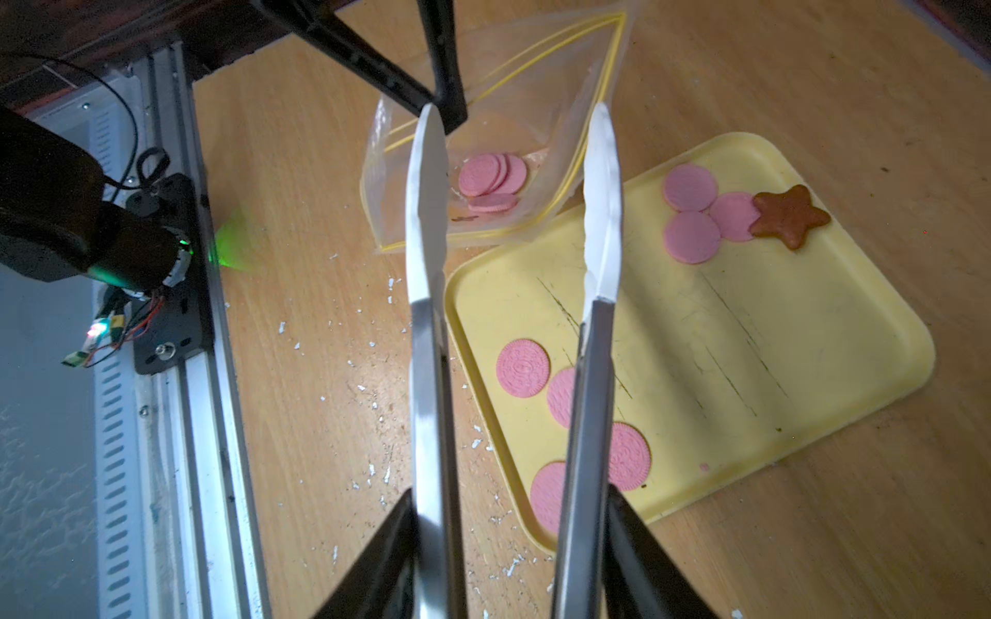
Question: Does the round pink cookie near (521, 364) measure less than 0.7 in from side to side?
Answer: Nope

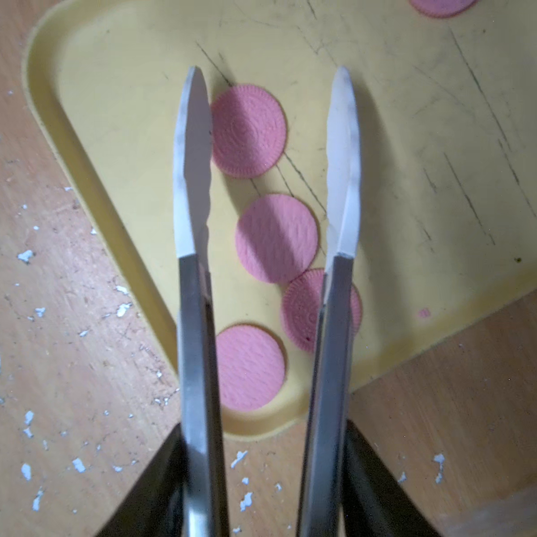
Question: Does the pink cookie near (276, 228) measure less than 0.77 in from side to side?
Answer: Nope

